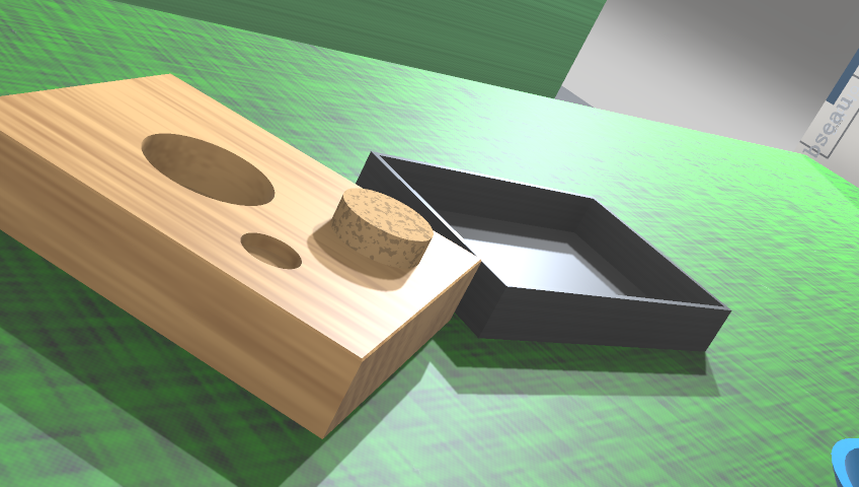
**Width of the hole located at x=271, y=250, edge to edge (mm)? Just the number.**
16

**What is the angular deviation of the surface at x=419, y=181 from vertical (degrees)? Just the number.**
0

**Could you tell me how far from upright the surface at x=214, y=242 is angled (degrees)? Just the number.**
90

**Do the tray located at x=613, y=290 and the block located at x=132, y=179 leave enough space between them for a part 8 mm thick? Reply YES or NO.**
NO

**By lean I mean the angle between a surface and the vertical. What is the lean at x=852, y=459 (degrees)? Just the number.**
42

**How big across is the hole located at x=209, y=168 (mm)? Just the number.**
38

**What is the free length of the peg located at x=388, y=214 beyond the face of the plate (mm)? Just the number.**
9

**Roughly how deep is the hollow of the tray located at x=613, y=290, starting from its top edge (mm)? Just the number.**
17

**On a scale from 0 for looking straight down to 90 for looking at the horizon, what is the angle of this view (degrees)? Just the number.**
70

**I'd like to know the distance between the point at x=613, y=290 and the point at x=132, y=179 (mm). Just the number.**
215

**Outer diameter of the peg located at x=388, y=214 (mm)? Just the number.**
27

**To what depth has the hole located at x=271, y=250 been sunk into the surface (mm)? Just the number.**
4

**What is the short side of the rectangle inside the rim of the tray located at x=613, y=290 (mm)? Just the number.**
79

